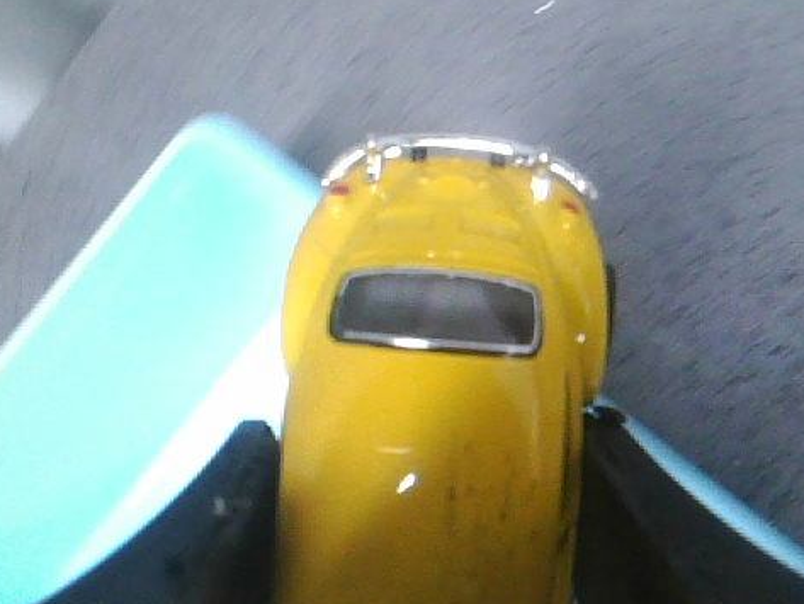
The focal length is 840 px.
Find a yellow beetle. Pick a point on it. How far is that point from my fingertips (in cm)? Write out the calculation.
Where the fingertips would meet: at (421, 522), depth ≈ 11.6 cm
Yellow beetle: at (447, 302), depth ≈ 10.3 cm
Forward = object depth - fingertip depth = 10.3 - 11.6 = -1.3 cm
Right of the fingertips ≈ 0.3 cm
Down from the fingertips ≈ -3.1 cm
Straight-line distance = √(forward² + right² + down²) = √((-1.3)² + 0.3² + (-3.1)²) = 3.4 cm
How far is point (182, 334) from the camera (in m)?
0.295
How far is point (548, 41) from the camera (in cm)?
34.4
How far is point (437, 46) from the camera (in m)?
0.360
